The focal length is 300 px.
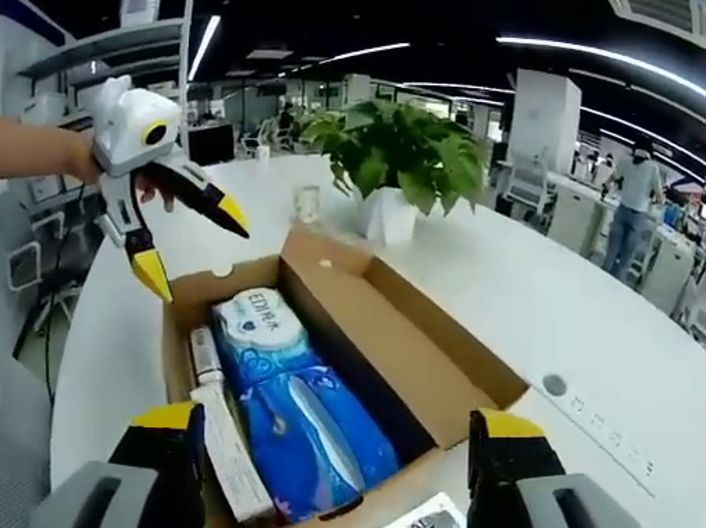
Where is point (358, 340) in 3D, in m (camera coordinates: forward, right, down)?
(0.256, 0.005, 0.067)

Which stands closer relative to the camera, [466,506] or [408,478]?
[408,478]

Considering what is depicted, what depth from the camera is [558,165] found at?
12.714 feet

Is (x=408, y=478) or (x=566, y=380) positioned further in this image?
(x=566, y=380)

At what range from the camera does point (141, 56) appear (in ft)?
5.968

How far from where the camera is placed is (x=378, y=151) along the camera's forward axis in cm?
50.4

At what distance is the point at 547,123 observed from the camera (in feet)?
12.404

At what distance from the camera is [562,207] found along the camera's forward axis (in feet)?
7.763

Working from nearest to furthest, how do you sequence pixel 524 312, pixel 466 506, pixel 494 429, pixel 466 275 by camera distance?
pixel 494 429, pixel 466 506, pixel 524 312, pixel 466 275

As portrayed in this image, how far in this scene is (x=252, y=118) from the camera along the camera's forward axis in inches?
211.39

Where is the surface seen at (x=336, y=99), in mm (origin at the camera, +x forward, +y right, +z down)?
(5721, -322, -3581)

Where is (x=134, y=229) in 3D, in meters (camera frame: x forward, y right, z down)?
(0.197, -0.181, -0.030)

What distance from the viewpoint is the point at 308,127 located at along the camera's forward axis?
0.572 meters

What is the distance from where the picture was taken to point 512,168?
2813mm

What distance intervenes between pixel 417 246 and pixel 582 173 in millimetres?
5067

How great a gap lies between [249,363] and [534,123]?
5.537 metres

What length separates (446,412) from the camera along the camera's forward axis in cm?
20.7

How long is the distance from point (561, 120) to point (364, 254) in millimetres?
5227

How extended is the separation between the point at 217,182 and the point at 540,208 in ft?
9.439

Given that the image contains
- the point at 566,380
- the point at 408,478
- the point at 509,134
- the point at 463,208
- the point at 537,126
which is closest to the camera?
the point at 408,478

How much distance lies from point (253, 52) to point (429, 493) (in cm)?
632.2

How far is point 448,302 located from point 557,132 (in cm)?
511.7

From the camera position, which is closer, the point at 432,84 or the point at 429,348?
the point at 429,348
